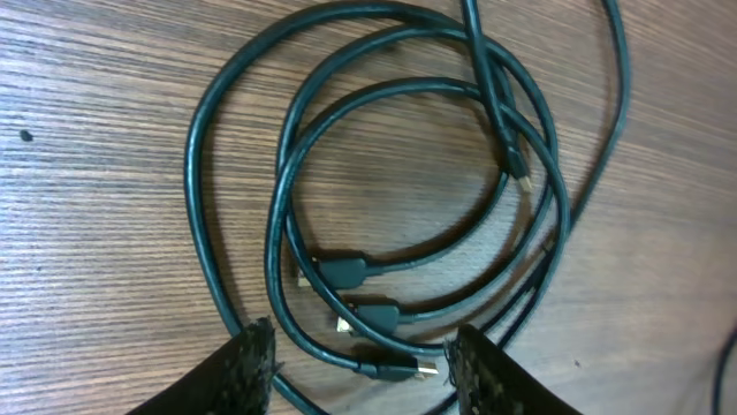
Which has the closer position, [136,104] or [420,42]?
[136,104]

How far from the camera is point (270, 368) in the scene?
9.3 cm

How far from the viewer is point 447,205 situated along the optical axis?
0.565 feet

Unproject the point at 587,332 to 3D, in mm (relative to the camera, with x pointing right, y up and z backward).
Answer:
(138, -78, -233)

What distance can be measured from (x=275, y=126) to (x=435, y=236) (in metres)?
0.09

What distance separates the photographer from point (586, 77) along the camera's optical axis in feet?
0.64

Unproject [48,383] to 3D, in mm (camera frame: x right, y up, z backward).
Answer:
(-103, -56, -119)

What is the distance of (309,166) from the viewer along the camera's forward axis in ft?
0.47

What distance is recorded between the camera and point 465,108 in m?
0.17

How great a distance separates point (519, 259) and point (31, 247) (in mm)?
196

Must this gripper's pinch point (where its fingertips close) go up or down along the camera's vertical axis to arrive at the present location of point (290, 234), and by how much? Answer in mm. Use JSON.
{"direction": "up", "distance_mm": 24}

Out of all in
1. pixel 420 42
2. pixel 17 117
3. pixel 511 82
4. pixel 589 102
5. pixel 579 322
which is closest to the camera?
pixel 17 117

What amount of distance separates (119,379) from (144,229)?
0.175ft

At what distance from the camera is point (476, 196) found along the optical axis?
179 millimetres

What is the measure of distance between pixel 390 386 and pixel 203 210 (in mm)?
118

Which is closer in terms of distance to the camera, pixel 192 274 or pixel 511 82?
pixel 192 274

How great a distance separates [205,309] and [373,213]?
7.4cm

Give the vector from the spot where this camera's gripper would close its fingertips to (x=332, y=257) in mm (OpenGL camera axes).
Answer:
(-14, 14, -55)

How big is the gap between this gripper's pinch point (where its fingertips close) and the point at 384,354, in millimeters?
80

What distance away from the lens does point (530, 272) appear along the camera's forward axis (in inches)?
7.95

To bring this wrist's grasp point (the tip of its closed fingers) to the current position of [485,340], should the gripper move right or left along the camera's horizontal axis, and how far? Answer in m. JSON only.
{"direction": "right", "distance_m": 0.026}

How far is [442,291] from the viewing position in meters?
0.18

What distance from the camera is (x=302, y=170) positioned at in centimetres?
14.2

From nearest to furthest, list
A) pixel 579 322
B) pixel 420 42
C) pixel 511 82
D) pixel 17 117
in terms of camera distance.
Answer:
pixel 17 117 < pixel 420 42 < pixel 511 82 < pixel 579 322

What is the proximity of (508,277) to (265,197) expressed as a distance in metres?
0.13

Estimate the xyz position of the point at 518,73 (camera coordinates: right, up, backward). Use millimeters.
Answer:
(64, 58, -160)

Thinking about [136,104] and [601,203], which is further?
[601,203]
